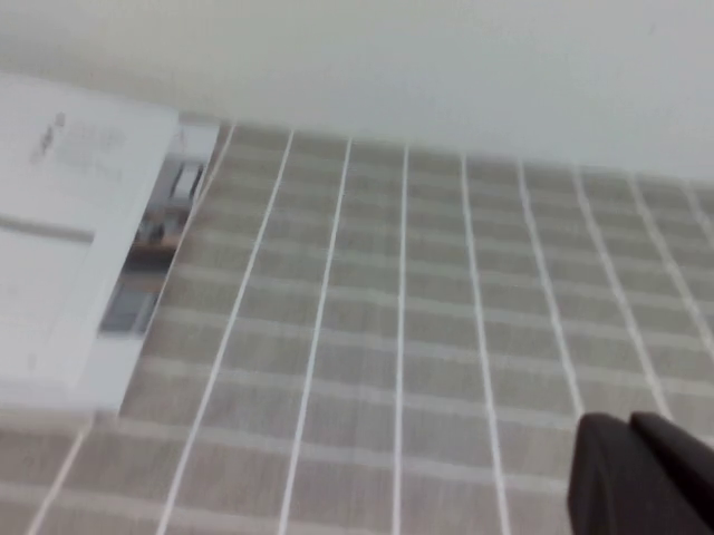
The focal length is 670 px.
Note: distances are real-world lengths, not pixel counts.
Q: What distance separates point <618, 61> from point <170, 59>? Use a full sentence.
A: A string stretched from point <618, 61> to point <170, 59> would measure 35.2 centimeters.
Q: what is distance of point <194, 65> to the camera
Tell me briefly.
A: Along the camera's viewing axis, point <194, 65> is 54.5 centimeters out.
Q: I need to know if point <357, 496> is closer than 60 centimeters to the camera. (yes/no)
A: Yes
